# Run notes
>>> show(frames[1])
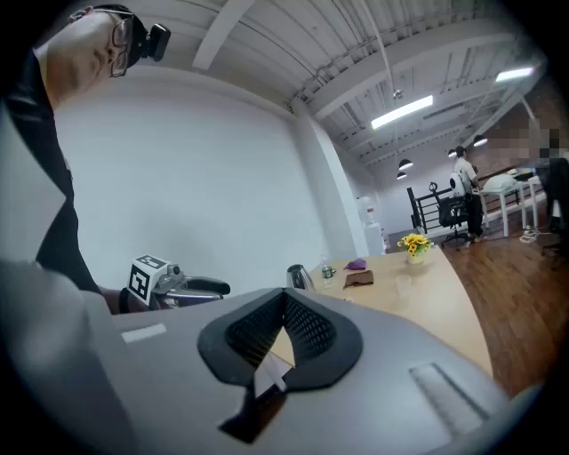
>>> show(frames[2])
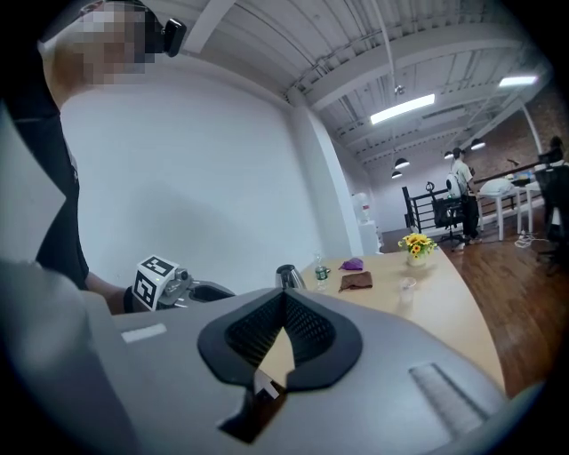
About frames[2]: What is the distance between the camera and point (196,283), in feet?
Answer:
About 0.8 ft
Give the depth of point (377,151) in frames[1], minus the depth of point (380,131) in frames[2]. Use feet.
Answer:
4.8 ft
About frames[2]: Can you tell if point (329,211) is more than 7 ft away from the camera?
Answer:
Nope
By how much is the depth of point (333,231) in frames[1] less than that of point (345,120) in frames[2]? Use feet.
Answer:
2.6 ft
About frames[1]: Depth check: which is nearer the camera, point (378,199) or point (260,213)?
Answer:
Point (260,213)
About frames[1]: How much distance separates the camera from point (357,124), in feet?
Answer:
About 7.9 ft
